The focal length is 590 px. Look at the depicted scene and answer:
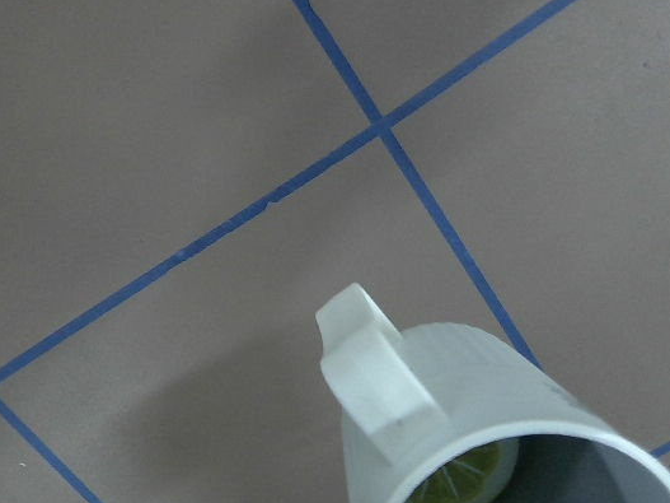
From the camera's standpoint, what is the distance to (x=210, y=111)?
428mm

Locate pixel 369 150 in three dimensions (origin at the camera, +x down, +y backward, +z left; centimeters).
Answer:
(-7.6, -44.4, -2.6)

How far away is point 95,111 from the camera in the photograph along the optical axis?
424mm

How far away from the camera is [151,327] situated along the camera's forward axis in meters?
0.48

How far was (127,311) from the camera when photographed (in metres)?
0.48

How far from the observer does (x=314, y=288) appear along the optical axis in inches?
18.85

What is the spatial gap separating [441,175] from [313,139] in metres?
0.10

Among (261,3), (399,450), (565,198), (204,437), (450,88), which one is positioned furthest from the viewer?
(204,437)

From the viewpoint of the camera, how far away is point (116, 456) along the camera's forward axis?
0.52 metres

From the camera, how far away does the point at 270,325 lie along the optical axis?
19.20 inches

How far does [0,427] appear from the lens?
0.51 meters

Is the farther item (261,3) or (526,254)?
(526,254)

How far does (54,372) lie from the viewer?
491 mm

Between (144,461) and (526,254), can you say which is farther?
(144,461)

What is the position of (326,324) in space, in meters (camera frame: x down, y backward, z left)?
(0.026, -0.213, 0.003)

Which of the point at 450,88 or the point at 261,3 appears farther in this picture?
the point at 450,88

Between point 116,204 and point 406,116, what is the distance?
229mm

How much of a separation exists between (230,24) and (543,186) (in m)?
0.26

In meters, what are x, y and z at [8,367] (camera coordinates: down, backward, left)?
(0.096, -0.488, 0.271)

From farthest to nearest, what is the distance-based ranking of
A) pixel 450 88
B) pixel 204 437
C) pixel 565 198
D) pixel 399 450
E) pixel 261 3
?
pixel 204 437, pixel 565 198, pixel 450 88, pixel 261 3, pixel 399 450

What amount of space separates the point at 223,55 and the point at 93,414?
0.32 metres

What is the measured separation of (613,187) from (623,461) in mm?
325

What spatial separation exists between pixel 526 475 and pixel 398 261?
26.4 cm
